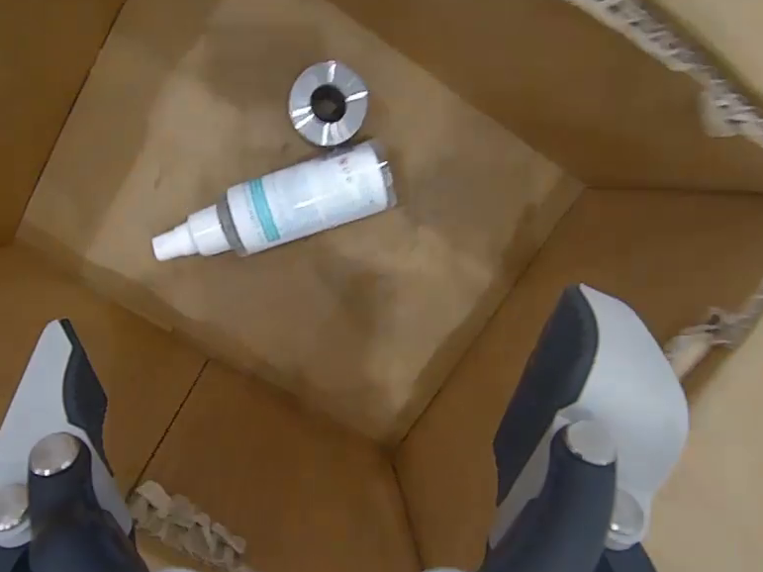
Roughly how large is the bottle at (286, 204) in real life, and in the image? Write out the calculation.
Physical span ≈ 14.3 cm
Edge pixels: (153, 248), (389, 171)
Apparent span = √((389 - 153)² + (248 - 171)²) = 248 px
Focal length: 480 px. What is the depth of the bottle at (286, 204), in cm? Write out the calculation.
Depth = focal length · physical span / apparent span = 480 · 14.3 / 248 = 27.7 cm
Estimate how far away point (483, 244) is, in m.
0.305
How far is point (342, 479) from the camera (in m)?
0.268
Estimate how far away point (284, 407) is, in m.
0.302
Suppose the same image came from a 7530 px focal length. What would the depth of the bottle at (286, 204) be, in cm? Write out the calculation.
Depth = focal length · physical span / apparent span = 7530 · 14.3 / 248 = 434.2 cm
